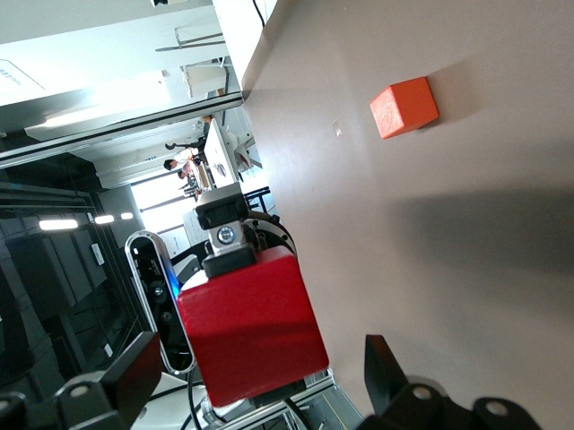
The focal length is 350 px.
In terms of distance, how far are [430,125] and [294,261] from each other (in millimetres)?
303

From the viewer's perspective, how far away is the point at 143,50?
2427 millimetres

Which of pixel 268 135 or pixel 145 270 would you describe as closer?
pixel 145 270

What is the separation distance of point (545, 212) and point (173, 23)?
2475mm

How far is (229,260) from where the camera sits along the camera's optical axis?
6.88 inches

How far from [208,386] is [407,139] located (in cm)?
37.8

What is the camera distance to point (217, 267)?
175 millimetres

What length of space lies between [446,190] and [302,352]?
30.9 centimetres

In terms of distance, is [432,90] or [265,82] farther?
[265,82]

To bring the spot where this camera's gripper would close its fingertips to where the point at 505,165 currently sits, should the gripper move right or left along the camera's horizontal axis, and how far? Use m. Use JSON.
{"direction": "right", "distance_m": 0.213}

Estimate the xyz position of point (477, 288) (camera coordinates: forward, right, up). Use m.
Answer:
(0.408, 0.223, -0.085)

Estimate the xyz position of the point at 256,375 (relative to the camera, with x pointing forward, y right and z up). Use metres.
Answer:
(0.175, -0.016, -0.081)

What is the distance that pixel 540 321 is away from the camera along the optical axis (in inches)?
13.41

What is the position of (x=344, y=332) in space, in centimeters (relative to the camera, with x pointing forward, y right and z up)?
(94.6, 15.2, -31.8)

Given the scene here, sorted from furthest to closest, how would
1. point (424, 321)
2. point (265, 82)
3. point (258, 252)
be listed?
point (265, 82), point (424, 321), point (258, 252)

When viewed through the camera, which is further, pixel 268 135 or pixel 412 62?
pixel 268 135

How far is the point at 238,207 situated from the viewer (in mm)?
190

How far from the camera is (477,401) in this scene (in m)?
0.101

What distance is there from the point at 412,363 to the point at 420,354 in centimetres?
5.2

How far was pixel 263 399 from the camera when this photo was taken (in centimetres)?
18.4

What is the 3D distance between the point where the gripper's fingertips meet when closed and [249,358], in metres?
0.018

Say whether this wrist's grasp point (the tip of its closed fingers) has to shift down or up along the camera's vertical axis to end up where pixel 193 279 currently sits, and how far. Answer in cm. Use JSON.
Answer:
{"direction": "up", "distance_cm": 2.6}

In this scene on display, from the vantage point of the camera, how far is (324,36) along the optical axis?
55.2cm

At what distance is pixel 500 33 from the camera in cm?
28.7

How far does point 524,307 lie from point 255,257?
0.322 metres

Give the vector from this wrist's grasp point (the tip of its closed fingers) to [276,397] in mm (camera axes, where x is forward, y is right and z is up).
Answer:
(21, 4, -37)

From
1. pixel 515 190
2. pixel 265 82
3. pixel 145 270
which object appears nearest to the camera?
pixel 145 270
